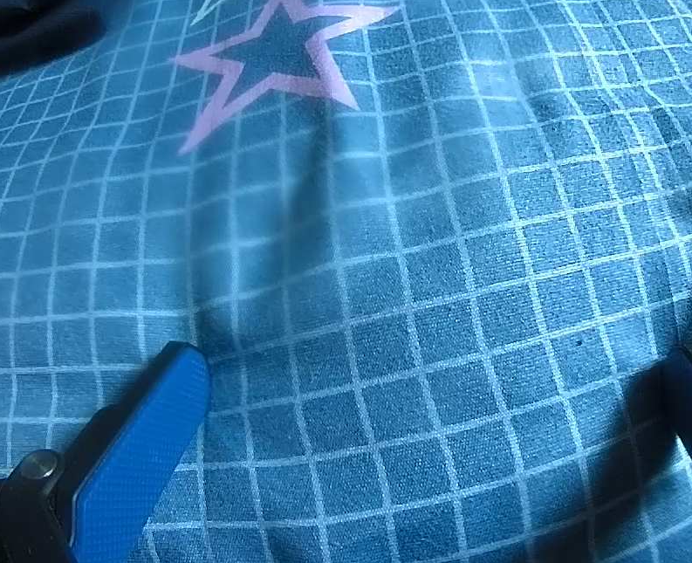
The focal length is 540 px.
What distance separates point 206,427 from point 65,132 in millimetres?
107

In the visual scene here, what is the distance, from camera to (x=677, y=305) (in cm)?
10.1

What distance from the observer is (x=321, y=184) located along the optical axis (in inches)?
4.91

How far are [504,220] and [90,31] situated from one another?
0.172 m

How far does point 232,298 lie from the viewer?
12.0 centimetres

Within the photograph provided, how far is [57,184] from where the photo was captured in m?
0.141

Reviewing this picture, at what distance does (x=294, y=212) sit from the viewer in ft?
0.407

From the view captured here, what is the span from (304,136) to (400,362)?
6.2cm

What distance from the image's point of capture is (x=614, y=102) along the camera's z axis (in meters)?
0.123

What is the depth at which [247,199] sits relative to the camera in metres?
0.129

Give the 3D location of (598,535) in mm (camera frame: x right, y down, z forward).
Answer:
(48, 54, 92)

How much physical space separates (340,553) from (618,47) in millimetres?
152

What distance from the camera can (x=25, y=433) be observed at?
113 mm

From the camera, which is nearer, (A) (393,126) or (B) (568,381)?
(B) (568,381)

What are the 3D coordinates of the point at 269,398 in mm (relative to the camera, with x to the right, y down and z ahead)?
(-16, 25, 110)

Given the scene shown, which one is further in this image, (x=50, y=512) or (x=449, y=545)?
(x=449, y=545)

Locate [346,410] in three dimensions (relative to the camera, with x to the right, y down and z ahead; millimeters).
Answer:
(0, 26, 106)

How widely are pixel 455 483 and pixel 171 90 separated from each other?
5.31 inches

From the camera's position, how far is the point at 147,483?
0.292 feet

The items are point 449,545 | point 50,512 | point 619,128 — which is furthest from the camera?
point 619,128

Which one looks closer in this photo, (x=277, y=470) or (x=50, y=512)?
(x=50, y=512)

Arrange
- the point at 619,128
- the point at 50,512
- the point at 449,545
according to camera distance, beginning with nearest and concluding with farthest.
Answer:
1. the point at 50,512
2. the point at 449,545
3. the point at 619,128

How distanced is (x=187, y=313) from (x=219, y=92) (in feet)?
0.220
